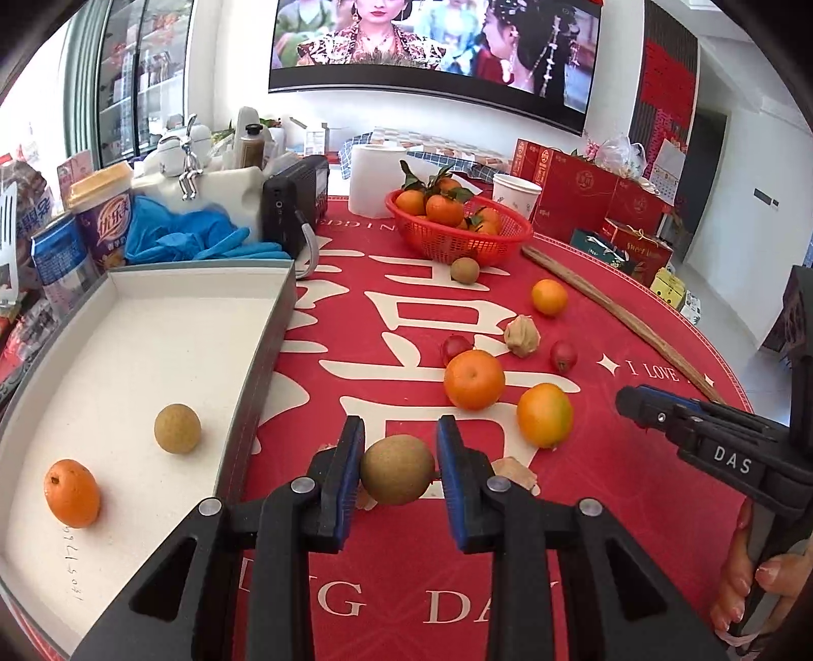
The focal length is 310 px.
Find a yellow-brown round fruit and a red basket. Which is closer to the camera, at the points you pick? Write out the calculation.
Yellow-brown round fruit: at (396, 467), depth ≈ 9.8 cm
Red basket: at (438, 242), depth ≈ 28.9 cm
Depths: 9.8 < 28.9
Answer: yellow-brown round fruit
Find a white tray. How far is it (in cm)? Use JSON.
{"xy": [153, 338], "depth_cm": 19.1}
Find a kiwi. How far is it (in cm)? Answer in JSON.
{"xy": [464, 269], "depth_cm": 28.4}
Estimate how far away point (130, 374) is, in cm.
16.3
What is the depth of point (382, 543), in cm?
12.3
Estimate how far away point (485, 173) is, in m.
1.36
